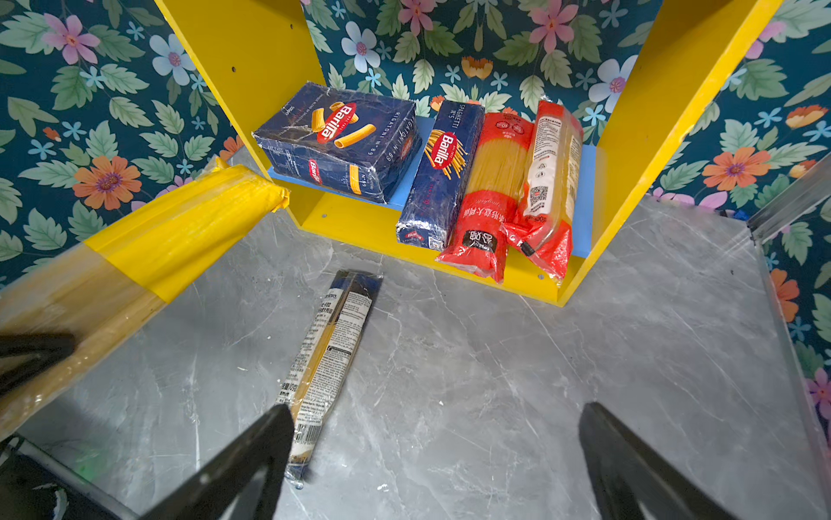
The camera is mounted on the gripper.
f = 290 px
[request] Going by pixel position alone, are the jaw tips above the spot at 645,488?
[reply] Yes.
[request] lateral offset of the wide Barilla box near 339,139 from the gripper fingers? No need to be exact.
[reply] Something like 5 inches left.
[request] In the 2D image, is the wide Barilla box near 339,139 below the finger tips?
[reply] No.
